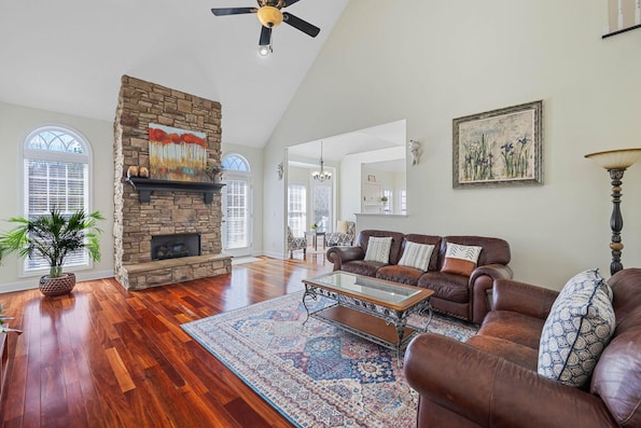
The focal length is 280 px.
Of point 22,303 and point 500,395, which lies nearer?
point 500,395

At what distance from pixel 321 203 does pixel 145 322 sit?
692 centimetres

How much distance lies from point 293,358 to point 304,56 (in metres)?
5.31

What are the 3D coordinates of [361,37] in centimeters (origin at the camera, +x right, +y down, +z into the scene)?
(70, -308, 490)

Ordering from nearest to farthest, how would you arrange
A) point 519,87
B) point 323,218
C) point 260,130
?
1. point 519,87
2. point 260,130
3. point 323,218

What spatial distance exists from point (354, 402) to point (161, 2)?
5152mm

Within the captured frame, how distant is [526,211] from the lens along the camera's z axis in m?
3.50

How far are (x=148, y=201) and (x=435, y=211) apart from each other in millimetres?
4679

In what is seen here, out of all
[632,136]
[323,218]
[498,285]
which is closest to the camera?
[498,285]

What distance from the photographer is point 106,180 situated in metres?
4.97

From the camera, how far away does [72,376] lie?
211 cm

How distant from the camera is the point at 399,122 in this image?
4638 mm

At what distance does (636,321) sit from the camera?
45.3 inches

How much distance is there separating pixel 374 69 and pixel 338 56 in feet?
3.00

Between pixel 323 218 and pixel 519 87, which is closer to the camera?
pixel 519 87

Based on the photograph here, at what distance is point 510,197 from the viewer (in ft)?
11.8

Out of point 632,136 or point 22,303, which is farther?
point 22,303

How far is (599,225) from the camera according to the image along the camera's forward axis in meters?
3.08

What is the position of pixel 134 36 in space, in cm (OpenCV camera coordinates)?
(-271, -258, 402)

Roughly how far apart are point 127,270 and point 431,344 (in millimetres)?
4505

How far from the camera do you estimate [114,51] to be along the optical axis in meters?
4.07

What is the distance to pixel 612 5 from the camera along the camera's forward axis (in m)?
2.91

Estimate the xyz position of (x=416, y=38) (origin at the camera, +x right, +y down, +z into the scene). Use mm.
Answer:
(1438, -2648, 4260)
